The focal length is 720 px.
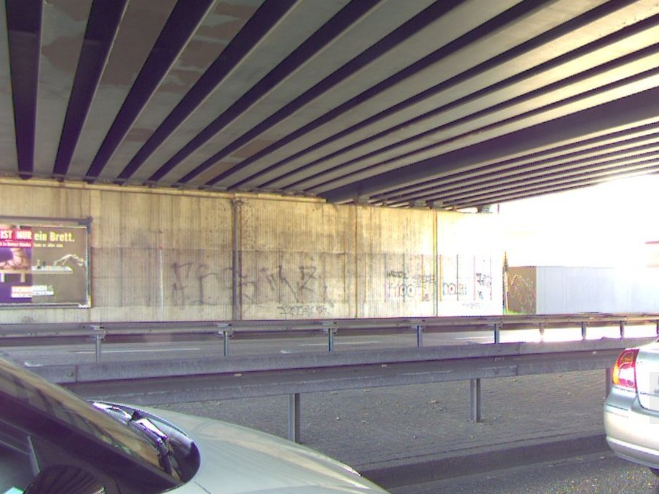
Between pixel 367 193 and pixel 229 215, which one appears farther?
pixel 367 193

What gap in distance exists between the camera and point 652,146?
21790 millimetres

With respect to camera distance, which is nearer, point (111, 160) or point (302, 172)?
point (111, 160)

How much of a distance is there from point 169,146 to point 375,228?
1236cm

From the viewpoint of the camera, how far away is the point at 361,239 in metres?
30.6

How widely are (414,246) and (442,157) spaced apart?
24.6 ft

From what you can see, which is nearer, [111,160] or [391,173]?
[111,160]

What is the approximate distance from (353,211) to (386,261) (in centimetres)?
262

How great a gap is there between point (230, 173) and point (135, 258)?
4.42m

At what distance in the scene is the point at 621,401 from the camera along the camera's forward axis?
15.9 ft

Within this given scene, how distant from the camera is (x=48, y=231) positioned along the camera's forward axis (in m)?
24.1

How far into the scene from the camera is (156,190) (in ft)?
85.7

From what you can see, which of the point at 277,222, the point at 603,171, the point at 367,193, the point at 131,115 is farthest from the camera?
the point at 367,193

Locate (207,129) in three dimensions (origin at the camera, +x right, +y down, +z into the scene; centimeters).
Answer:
(-343, -313, 2043)

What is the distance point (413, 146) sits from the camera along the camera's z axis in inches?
860

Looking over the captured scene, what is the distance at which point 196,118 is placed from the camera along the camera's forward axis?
17084mm

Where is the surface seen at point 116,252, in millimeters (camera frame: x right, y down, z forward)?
(-7449, 178, 25257)

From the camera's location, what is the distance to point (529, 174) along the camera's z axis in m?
26.7

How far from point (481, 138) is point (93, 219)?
13250 millimetres

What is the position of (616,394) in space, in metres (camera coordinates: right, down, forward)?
(1.96, 0.97, 4.94)

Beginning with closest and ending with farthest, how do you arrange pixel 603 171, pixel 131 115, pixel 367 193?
pixel 131 115 < pixel 603 171 < pixel 367 193

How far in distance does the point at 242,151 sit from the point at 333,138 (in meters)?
3.20

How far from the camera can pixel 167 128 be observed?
18255 millimetres
